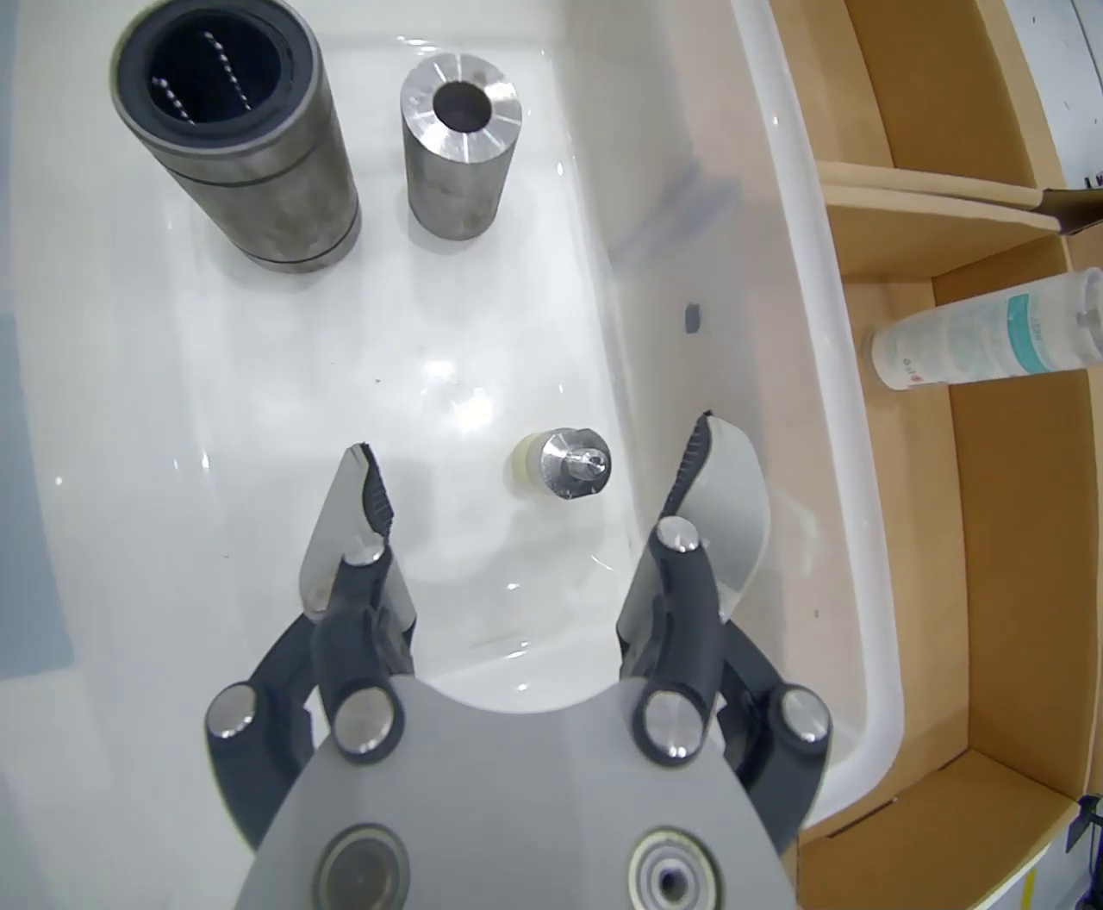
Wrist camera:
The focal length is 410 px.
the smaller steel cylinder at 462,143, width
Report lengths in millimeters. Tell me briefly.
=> Something like 38 mm.
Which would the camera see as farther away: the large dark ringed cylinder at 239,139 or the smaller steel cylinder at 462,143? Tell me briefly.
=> It would be the smaller steel cylinder.
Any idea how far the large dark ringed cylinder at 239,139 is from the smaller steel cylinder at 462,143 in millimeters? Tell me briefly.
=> Approximately 62 mm.
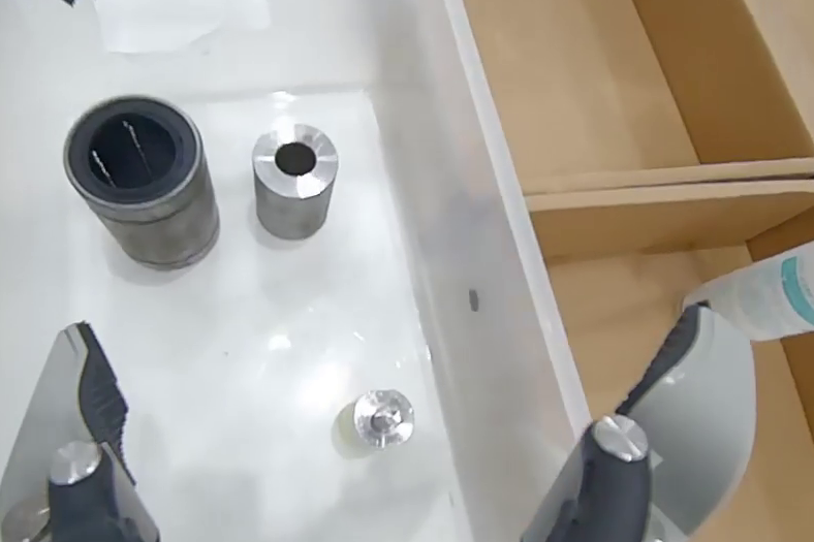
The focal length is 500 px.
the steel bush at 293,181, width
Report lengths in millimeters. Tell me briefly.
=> Something like 36 mm.
